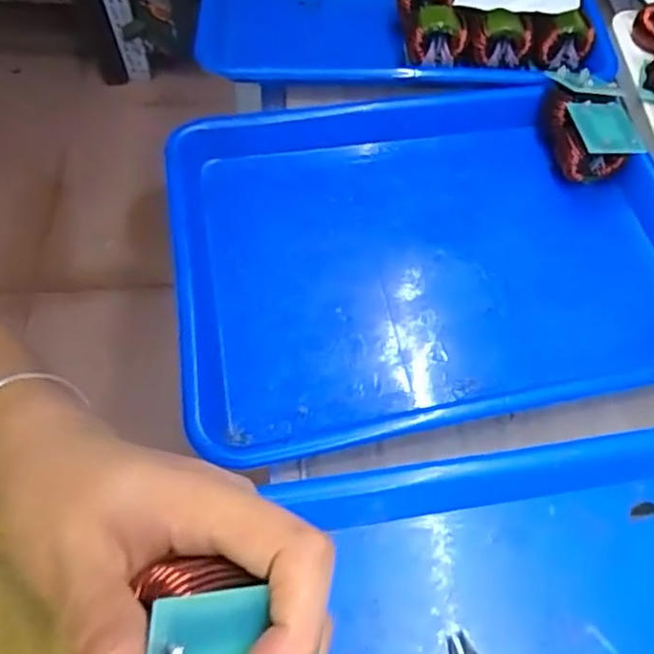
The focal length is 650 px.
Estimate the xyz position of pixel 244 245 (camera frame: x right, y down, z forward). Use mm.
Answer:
(-53, -55, 439)

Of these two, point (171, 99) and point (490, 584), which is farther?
point (171, 99)

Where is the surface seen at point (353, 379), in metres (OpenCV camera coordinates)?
(0.017, 0.030, 0.386)

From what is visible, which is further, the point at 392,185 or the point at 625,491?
the point at 392,185

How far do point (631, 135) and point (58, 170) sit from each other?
166.8cm

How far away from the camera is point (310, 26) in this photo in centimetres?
54.3

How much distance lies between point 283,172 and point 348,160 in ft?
0.159

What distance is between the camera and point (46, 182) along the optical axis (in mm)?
1814

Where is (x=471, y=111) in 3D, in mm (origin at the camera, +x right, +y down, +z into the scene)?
(110, -165, 479)

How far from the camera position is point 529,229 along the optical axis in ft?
1.446

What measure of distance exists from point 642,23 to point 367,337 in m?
0.364

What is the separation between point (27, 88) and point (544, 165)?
1.586m

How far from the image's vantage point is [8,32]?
5.259ft

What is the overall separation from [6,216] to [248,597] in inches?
75.35

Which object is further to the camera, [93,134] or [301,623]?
[93,134]

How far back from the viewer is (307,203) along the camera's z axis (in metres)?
0.463

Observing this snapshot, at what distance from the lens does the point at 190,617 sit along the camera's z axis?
0.530ft

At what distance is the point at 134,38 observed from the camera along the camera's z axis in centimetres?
152.7

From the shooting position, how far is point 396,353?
1.298 feet

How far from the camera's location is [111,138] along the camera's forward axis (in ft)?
5.691

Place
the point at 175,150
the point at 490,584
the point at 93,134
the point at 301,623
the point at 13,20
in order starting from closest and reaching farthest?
the point at 301,623 < the point at 490,584 < the point at 175,150 < the point at 13,20 < the point at 93,134

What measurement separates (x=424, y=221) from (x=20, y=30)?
1526 millimetres

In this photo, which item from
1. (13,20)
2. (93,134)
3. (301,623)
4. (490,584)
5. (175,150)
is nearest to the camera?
(301,623)
